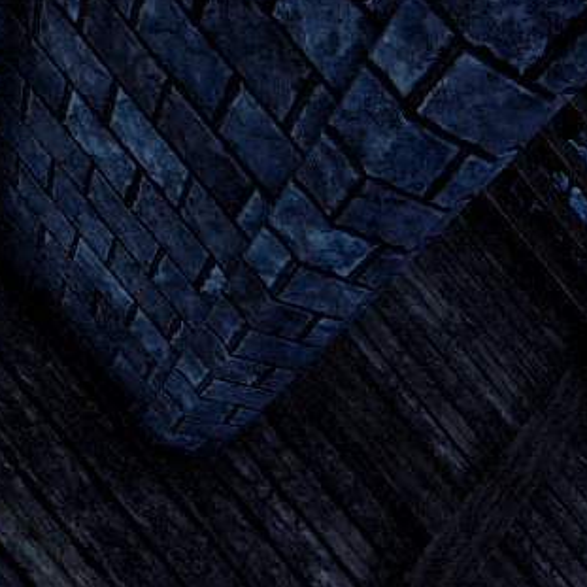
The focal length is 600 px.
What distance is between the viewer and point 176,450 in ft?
9.51

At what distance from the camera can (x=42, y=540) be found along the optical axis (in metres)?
2.51

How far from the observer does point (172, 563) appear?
2654 millimetres

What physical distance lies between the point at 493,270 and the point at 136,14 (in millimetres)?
3797

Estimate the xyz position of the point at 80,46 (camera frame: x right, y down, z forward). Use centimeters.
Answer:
(-64, -74, 210)

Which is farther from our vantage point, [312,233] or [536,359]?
[536,359]

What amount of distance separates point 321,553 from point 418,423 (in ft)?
3.67

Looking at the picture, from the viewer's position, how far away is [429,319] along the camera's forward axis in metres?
4.29

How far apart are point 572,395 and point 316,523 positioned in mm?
2599

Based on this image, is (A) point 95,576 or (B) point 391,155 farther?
(A) point 95,576

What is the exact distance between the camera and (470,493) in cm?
354

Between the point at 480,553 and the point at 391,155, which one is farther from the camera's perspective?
the point at 480,553

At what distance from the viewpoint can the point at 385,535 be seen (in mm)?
3170

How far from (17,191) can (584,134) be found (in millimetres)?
6746

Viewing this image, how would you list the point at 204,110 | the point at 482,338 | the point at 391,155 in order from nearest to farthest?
the point at 391,155, the point at 204,110, the point at 482,338

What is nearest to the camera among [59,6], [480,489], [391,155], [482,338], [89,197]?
[391,155]

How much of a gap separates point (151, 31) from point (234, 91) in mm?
326

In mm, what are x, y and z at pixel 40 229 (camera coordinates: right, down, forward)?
(-1056, -244, 2797)

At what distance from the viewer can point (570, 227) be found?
196 inches

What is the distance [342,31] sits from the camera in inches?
56.2

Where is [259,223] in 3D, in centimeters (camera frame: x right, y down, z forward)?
(-9, -19, 185)

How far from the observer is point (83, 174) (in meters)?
2.39

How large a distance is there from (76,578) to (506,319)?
11.7 ft
